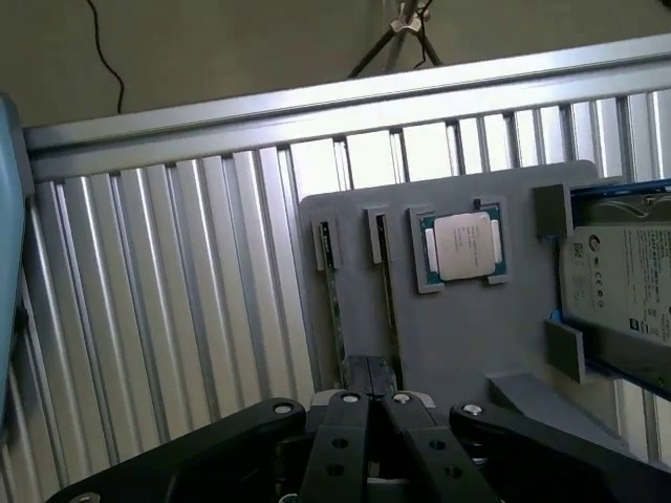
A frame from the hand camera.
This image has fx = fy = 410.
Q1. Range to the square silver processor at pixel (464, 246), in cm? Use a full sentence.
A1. Seen from the camera, the square silver processor at pixel (464, 246) lies at a depth of 27.2 centimetres.

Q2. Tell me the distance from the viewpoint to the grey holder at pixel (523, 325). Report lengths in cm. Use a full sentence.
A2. In camera coordinates, the grey holder at pixel (523, 325) has a depth of 29.1 centimetres.

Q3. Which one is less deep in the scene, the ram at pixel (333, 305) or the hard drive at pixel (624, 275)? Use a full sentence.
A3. Of the ram at pixel (333, 305) and the hard drive at pixel (624, 275), the shallower in depth is the hard drive.

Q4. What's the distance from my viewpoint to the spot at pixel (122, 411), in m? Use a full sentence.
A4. The range from the camera to the spot at pixel (122, 411) is 0.303 metres.

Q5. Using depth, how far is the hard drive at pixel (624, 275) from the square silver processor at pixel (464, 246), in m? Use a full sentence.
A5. The square silver processor at pixel (464, 246) lies at a distance from the hard drive at pixel (624, 275) of about 0.089 metres.

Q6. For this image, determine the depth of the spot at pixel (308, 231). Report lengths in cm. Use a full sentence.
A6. The range from the camera to the spot at pixel (308, 231) is 28.9 centimetres.

